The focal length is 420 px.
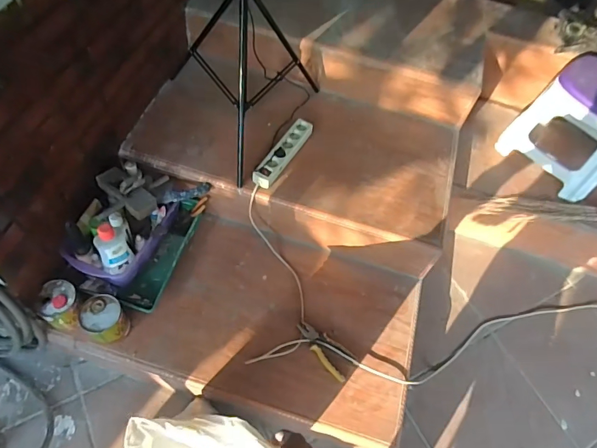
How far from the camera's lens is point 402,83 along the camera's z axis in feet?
4.358

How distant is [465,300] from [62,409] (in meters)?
1.249

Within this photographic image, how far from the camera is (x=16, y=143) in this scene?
2.806 feet

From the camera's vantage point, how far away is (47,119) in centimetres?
92.1

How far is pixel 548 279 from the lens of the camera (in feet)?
4.813

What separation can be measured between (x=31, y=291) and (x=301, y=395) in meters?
0.721

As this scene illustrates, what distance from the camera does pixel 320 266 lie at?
1.278m

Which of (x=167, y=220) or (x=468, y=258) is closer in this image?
(x=167, y=220)

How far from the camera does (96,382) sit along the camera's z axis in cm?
117.9

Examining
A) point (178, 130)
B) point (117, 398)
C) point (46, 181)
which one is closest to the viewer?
point (46, 181)

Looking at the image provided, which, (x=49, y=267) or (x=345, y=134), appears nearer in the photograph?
(x=49, y=267)

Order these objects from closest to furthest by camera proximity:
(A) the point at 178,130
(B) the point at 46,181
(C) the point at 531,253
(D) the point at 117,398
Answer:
(B) the point at 46,181 → (D) the point at 117,398 → (A) the point at 178,130 → (C) the point at 531,253

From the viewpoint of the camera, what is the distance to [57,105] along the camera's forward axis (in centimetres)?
93.4

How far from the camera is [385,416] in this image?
1.073 meters

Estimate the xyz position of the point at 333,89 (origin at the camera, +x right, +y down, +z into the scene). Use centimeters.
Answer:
(11.8, -45.8, 142.7)

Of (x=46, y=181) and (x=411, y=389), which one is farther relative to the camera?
(x=411, y=389)

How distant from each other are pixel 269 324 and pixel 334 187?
0.433 metres

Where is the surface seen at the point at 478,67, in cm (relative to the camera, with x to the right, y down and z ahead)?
(56.5, -49.1, 132.2)

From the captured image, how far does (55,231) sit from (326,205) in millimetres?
706

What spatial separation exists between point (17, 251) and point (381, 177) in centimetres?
96.4

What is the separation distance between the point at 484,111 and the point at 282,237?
90.8 centimetres

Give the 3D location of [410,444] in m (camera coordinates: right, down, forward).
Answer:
(0.312, 0.615, 1.172)

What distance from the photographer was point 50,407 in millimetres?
1121
